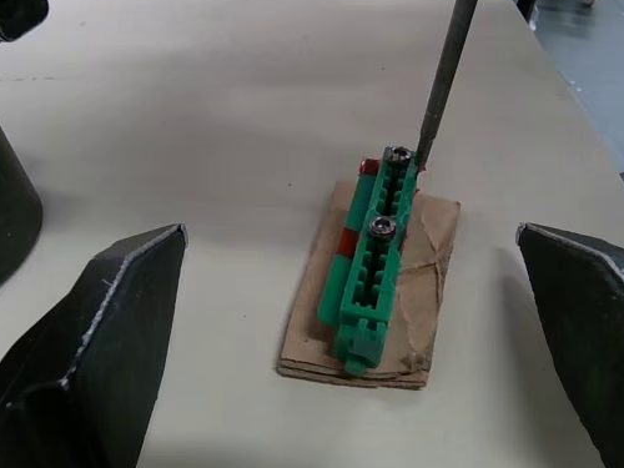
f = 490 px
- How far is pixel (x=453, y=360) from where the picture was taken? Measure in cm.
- Depth: 9.7 centimetres.
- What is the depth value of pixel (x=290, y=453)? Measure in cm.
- It's 8.5 centimetres away.
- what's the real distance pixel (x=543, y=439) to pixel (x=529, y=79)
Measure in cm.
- I'd say 11.9 centimetres.
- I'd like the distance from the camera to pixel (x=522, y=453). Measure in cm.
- It's 8.6 centimetres away.
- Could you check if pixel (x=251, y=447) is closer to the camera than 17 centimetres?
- yes
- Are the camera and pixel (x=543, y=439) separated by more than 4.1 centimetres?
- yes
